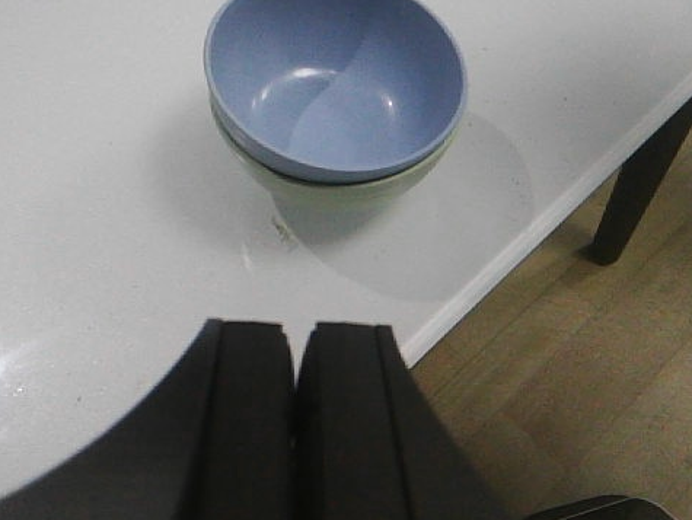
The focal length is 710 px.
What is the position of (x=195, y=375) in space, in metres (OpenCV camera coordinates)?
(-0.021, 0.016, 0.098)

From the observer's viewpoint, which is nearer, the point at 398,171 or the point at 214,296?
the point at 398,171

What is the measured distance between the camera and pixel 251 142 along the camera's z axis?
1.065ft

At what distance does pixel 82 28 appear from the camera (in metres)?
0.47

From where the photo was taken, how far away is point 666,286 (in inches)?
49.41

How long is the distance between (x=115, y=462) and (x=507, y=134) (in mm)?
379

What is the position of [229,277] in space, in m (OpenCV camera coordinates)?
(-0.061, 0.009, 0.375)

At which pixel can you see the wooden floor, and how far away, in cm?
[649, 377], 117.6 cm

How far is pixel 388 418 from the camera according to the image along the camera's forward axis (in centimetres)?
9.3

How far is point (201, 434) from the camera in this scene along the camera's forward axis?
85 millimetres

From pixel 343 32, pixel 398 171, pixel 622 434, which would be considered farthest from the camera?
pixel 622 434

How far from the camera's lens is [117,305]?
36.6cm

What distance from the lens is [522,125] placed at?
42.8 centimetres

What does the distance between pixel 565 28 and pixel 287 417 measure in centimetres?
43.7

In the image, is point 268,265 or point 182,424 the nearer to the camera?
point 182,424

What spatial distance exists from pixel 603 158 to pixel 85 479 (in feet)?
1.29

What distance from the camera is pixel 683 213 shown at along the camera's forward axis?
1.33 metres

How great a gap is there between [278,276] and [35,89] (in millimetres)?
208
